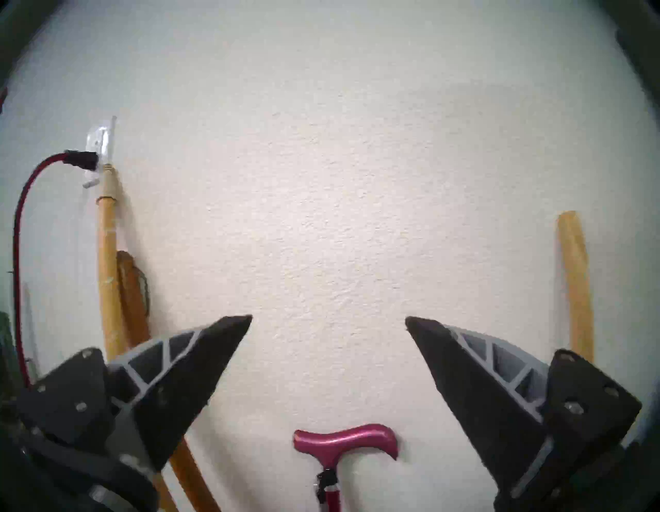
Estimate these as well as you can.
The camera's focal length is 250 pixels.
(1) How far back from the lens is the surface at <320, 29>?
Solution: 29.5 cm
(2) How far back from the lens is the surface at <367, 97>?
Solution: 28.5 cm
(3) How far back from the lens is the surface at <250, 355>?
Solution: 29.4 cm
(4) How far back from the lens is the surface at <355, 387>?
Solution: 27.6 cm
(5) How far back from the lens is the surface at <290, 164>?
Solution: 29.5 cm
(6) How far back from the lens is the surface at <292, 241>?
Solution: 29.2 cm
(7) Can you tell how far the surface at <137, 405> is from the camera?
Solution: 5.3 cm
